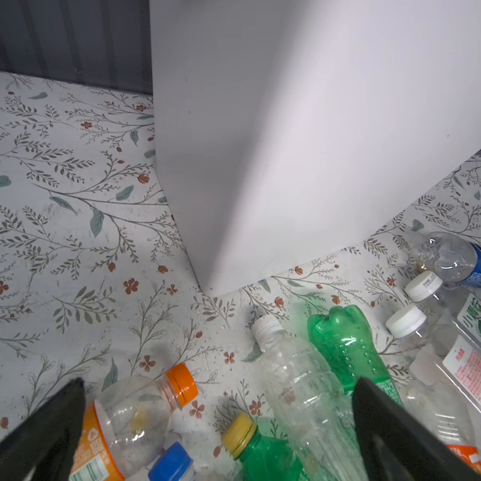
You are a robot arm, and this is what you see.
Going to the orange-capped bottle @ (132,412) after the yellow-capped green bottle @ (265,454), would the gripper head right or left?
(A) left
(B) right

A

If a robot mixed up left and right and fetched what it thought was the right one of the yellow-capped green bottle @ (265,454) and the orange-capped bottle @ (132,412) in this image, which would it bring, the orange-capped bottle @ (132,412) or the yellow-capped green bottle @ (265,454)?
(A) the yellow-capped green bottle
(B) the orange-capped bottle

B

